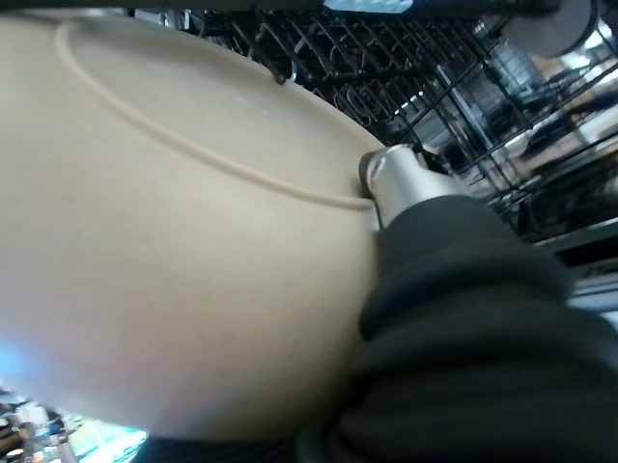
the surface at (52, 306) depth estimate: 60 mm
depth reading for the surface at (97, 284): 61 mm
spatial distance the surface at (52, 306) to the surface at (97, 284): 10 mm
